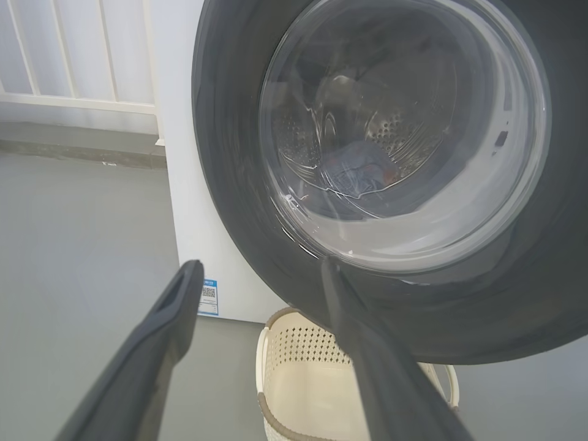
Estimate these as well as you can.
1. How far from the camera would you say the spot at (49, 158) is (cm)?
Roughly 115.4 cm.
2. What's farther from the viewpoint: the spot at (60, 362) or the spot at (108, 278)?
The spot at (108, 278).
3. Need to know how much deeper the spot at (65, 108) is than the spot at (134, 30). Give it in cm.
Roughly 19.4 cm.
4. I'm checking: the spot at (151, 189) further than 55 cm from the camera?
Yes.
